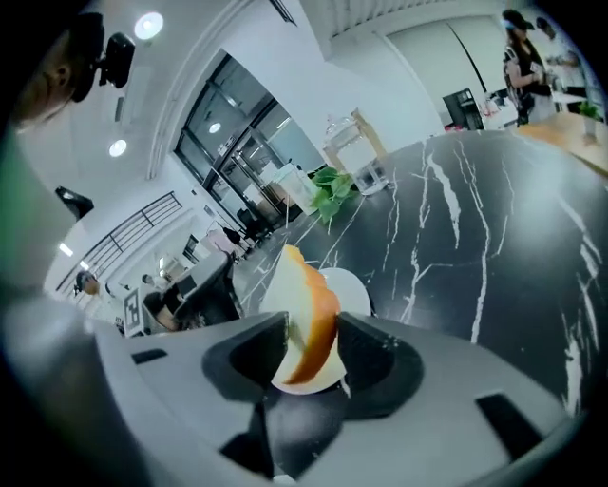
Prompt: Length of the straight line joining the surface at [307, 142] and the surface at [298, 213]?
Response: 175.7 cm

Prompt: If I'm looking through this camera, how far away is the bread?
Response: 9.3 cm

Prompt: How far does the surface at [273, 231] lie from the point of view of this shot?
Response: 404.6 cm

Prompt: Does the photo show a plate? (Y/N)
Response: Y

